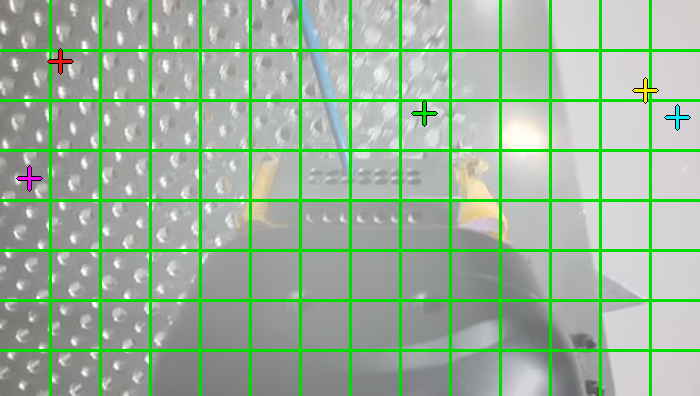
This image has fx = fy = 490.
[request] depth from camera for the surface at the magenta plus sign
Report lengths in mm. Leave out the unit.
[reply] 278
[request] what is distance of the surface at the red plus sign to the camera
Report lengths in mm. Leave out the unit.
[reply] 268
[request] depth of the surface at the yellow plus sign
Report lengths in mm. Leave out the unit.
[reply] 271
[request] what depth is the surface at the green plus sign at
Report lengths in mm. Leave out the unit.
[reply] 269
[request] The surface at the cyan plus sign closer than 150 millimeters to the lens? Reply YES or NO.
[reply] NO.
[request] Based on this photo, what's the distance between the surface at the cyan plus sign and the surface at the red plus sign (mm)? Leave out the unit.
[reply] 338
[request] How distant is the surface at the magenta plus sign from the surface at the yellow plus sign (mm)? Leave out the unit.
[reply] 345
